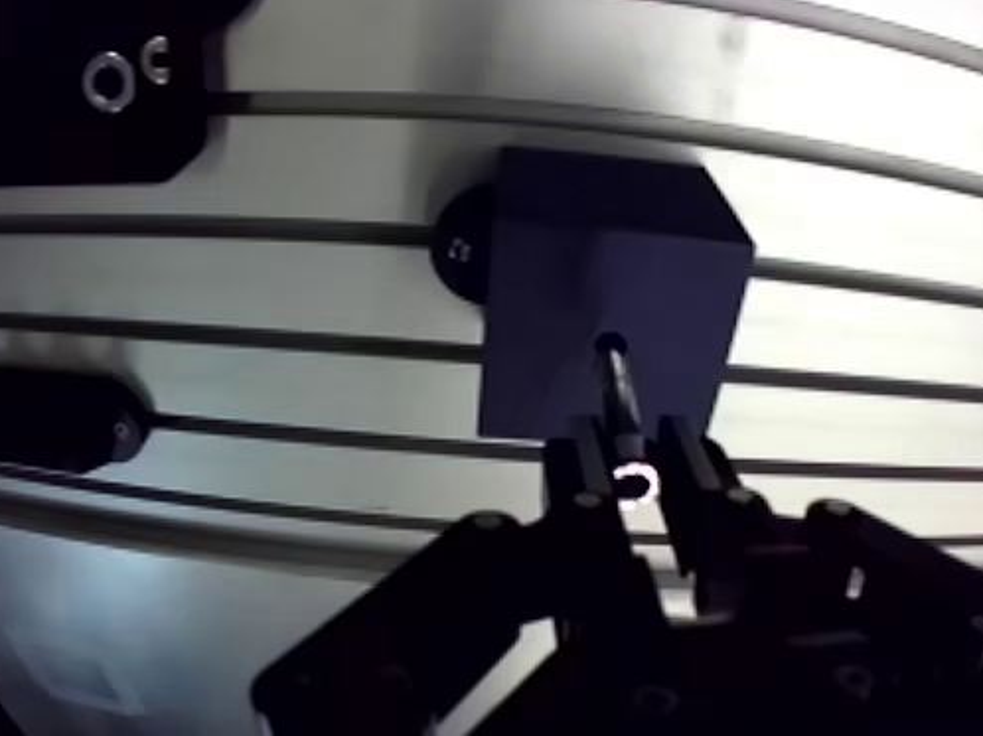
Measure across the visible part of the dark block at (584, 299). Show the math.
Real size ≈ 7.2 cm
Edges: (489, 291), (737, 312)
Size in the image = √((737 − 489)² + (312 − 291)²) = 249 px
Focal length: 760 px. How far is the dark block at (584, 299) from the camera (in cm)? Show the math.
Depth = focal length × real size ÷ size in the image = 760 × 7.2 ÷ 249 = 22.0 cm
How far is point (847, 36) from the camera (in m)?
0.229
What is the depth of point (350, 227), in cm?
28.6
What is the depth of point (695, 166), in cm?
25.7
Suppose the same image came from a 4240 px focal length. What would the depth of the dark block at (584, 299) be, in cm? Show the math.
Depth = focal length × real size ÷ size in the image = 4240 × 7.2 ÷ 249 = 122.6 cm
